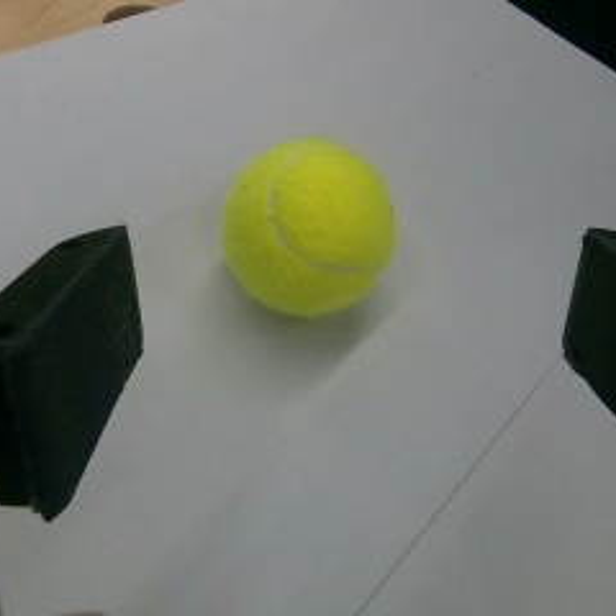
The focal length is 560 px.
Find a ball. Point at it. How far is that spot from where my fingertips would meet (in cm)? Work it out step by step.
Where the fingertips would meet: at (342, 283), depth ~ 10.8 cm
Ball: at (309, 227), depth ~ 18.7 cm
Ahead = object depth - fingertip depth = 18.7 - 10.8 = 7.9 cm
Right of the fingertips ~ -0.8 cm
Down from the fingertips ~ -2.2 cm
Straight-line distance = sqrt(ahead**2 + right**2 + down**2) = sqrt(7.9**2 + (-0.8)**2 + (-2.2)**2) = 8.2 cm
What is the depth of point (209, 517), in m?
0.18
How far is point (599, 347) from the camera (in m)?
0.09
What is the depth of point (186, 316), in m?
0.22
